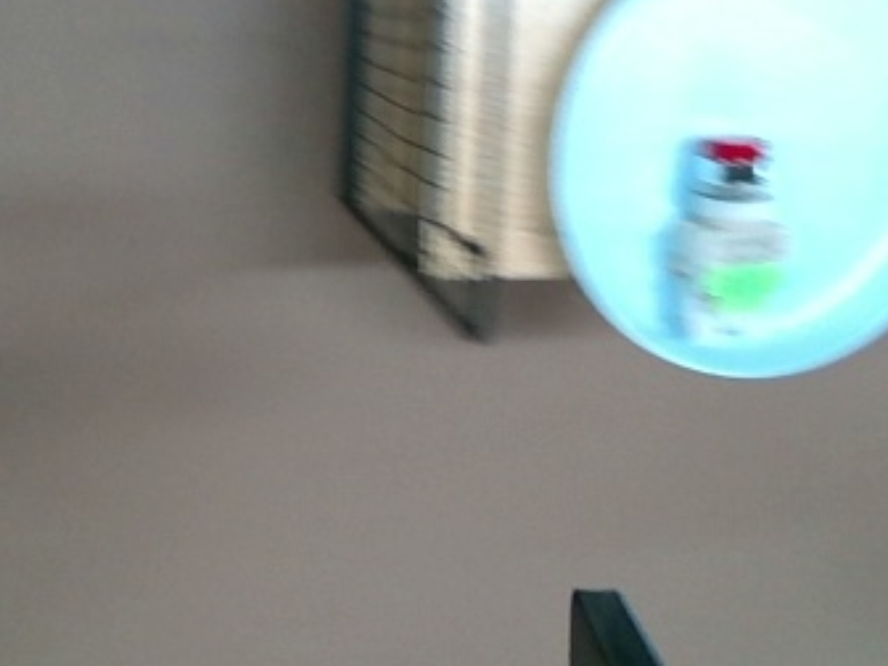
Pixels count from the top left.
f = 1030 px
Which way, left or right, should the robot turn its wrist to bring the button @ [736, 151] to the middle of the picture? -> Right
If I poke the plate @ [860, 62] on its right side, will it slide toward the centre of the photo? -> Yes
